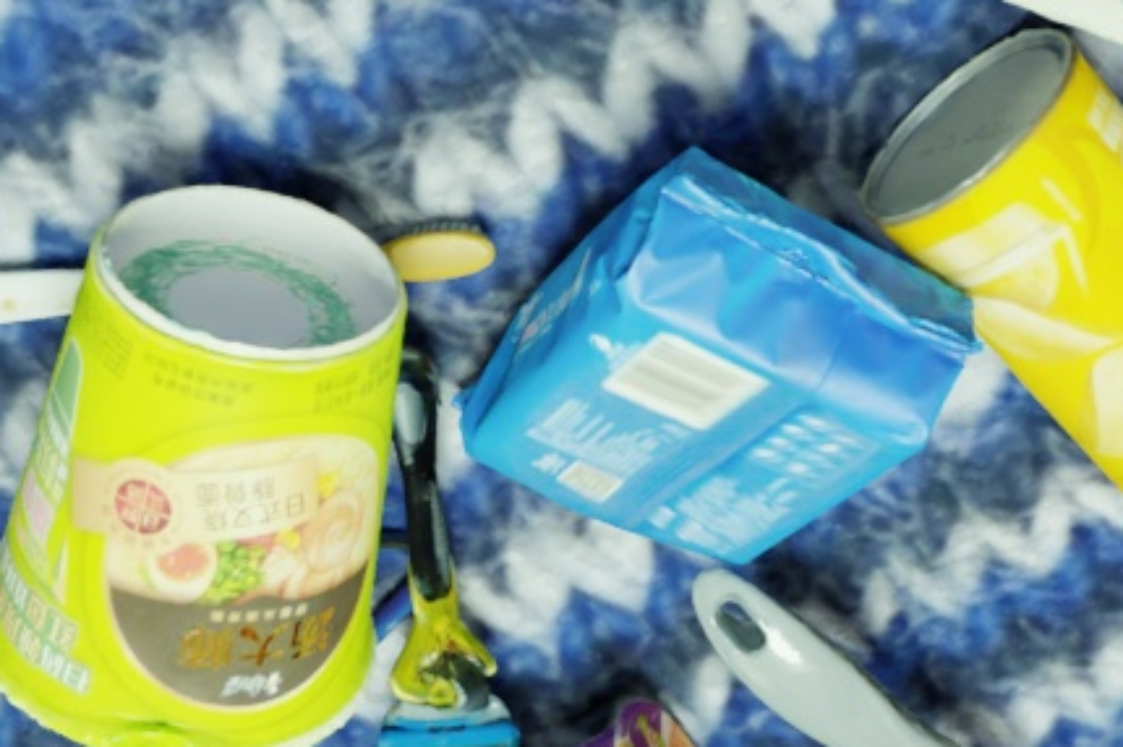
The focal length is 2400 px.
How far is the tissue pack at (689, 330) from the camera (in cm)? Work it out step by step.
Opposite edges: (551, 269), (911, 457)
Real span ~ 10.7 cm
Span in pixels = sqrt((911 - 551)**2 + (457 - 269)**2) = 406 px
Distance from the camera = focal length * real span / span in pixels = 2400 * 10.7 / 406 = 63.3 cm
